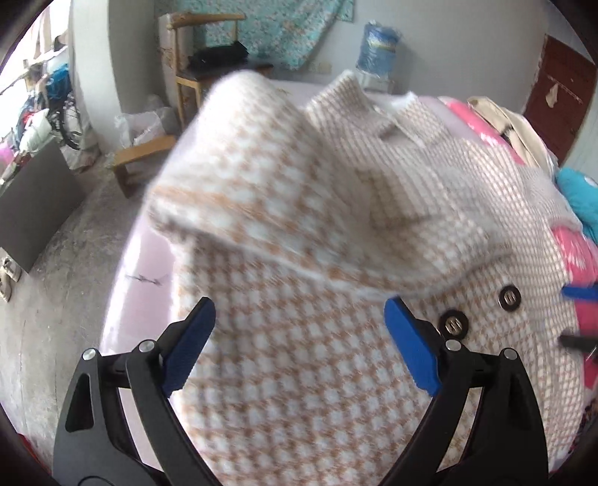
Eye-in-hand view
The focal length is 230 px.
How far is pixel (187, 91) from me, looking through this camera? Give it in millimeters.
1028 millimeters
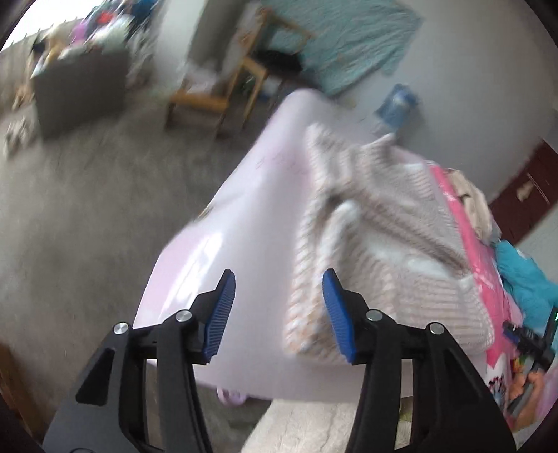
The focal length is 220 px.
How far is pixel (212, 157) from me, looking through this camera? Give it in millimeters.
1003 millimeters
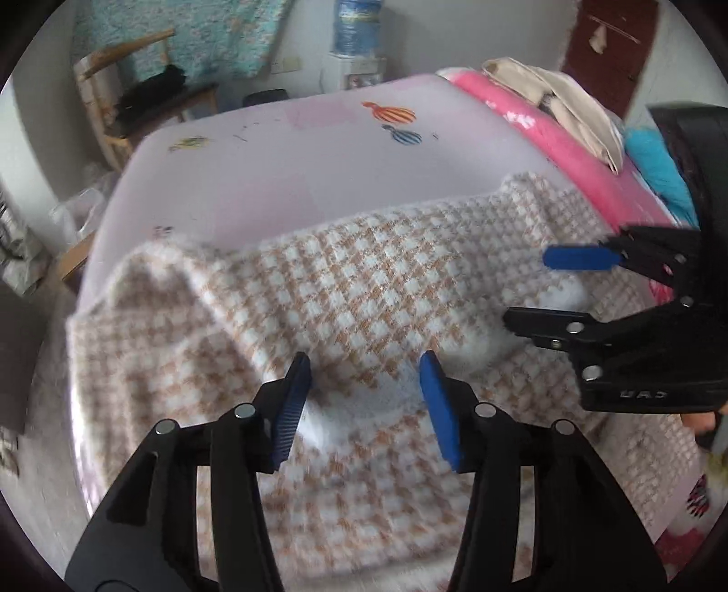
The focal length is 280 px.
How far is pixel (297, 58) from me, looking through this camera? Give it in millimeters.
1161 millimeters
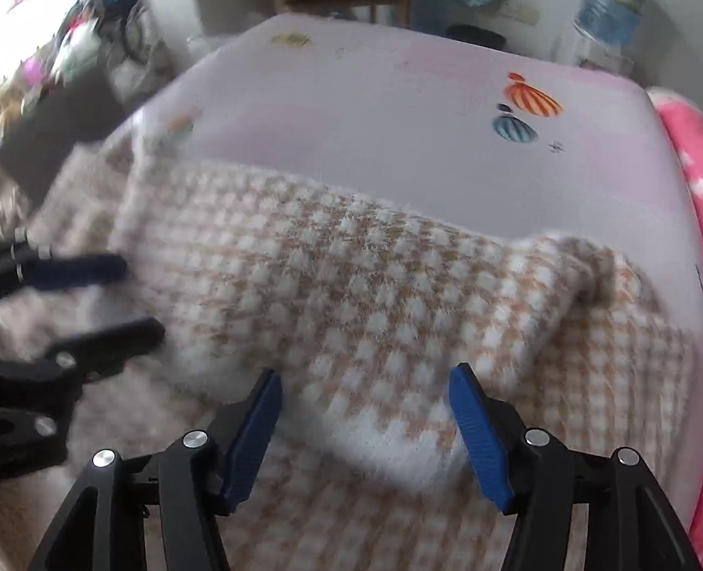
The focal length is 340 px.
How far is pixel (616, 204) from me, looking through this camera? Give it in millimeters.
195 millimeters
